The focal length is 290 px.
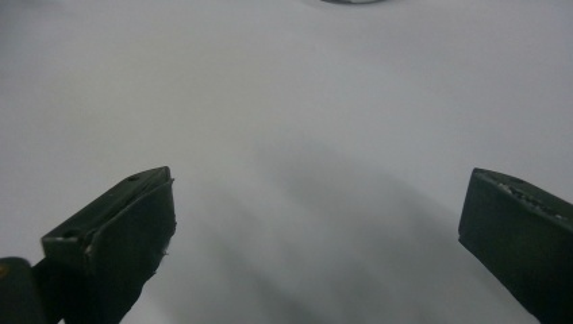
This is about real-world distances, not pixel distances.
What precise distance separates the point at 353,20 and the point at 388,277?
0.651 ft

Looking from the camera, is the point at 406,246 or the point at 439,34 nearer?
the point at 406,246

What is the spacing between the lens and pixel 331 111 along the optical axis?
18.3cm

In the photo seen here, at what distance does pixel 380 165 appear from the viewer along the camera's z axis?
159 millimetres

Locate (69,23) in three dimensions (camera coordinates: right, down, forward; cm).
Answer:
(-19.4, -12.4, 26.1)

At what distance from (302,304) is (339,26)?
20.5 cm

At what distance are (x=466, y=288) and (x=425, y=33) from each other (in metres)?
0.184

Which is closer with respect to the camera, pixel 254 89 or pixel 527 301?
pixel 527 301

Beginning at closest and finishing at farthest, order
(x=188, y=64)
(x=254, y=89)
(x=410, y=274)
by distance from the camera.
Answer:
1. (x=410, y=274)
2. (x=254, y=89)
3. (x=188, y=64)

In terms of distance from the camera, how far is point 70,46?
0.241 metres

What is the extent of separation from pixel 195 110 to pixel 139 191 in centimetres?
12.7

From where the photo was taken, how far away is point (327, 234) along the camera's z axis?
5.48 inches

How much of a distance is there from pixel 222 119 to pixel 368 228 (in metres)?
0.109

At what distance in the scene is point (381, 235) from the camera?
13.7 centimetres

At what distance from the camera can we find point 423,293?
12.2 cm

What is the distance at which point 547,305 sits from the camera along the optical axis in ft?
0.208

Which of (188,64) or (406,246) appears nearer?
(406,246)

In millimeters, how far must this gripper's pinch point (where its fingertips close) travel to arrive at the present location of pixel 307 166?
49

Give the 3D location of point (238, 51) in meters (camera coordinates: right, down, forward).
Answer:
(-0.036, -0.084, 0.224)

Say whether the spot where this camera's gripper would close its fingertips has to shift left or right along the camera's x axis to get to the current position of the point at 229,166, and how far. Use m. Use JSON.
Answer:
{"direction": "left", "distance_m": 0.041}

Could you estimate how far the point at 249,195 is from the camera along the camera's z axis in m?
0.154

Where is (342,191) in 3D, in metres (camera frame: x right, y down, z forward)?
(0.029, 0.015, 0.151)

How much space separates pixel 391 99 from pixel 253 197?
0.107 m

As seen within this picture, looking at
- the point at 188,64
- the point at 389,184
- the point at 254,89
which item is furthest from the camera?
the point at 188,64

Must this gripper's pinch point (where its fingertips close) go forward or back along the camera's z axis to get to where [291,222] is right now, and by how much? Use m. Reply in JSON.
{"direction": "forward", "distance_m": 0.031}

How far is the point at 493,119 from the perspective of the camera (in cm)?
17.1

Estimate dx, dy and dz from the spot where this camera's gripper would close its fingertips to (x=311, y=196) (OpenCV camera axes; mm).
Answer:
(4, 11, 39)
